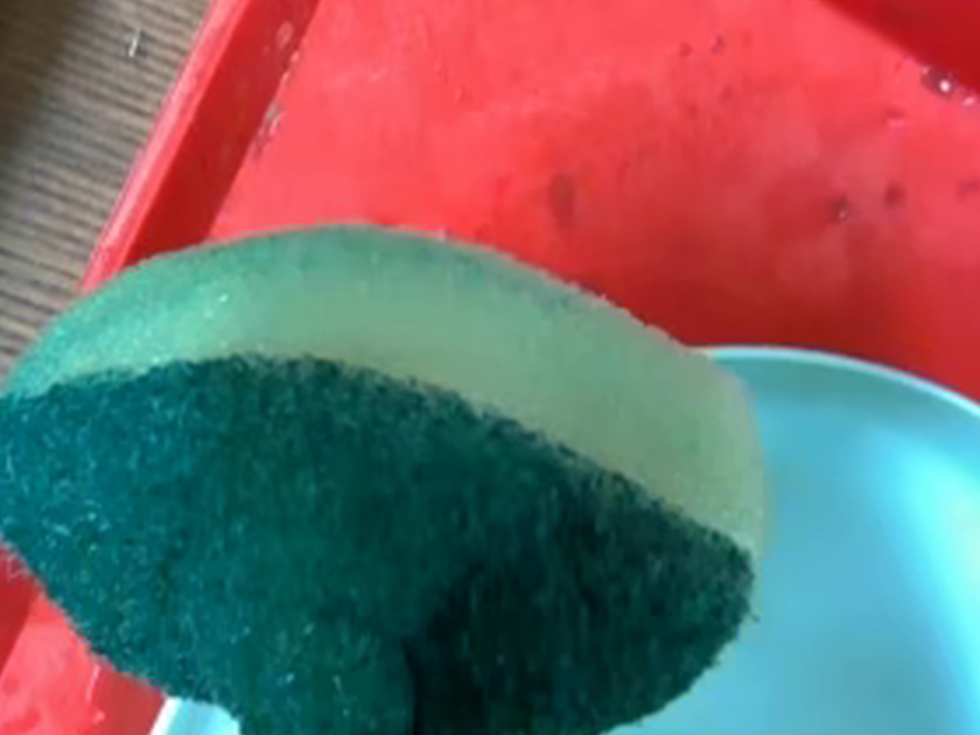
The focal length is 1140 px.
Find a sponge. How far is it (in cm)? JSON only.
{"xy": [372, 477], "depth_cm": 7.0}
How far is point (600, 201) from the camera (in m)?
0.18
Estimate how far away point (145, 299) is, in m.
0.08
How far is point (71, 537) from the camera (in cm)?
7.9
